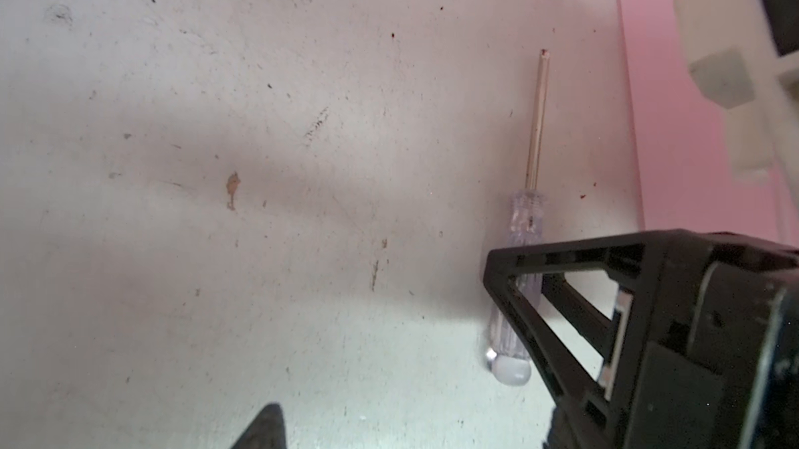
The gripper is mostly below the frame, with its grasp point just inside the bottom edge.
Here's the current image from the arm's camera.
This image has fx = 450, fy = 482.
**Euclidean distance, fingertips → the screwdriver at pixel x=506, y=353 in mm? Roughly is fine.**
95 millimeters

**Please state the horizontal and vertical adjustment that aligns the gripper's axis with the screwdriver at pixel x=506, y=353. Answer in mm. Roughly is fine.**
right: 38 millimeters and down: 53 millimeters

